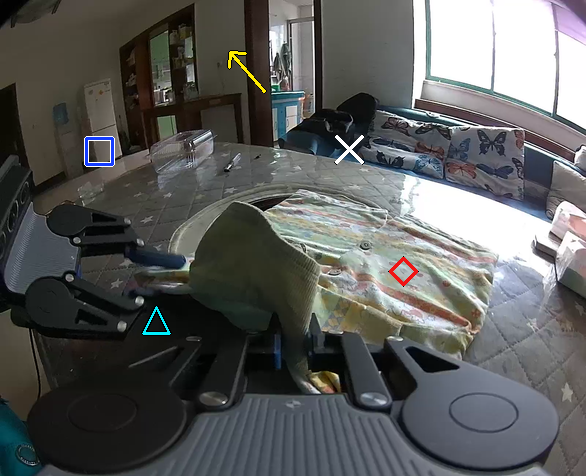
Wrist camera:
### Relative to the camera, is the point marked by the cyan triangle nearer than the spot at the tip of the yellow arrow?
yes

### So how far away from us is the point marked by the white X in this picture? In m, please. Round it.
1.7 m

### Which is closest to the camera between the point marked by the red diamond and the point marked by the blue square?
the point marked by the red diamond

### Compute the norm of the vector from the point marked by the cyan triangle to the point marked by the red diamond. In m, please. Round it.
0.3 m

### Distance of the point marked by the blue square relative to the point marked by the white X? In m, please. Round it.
3.8 m

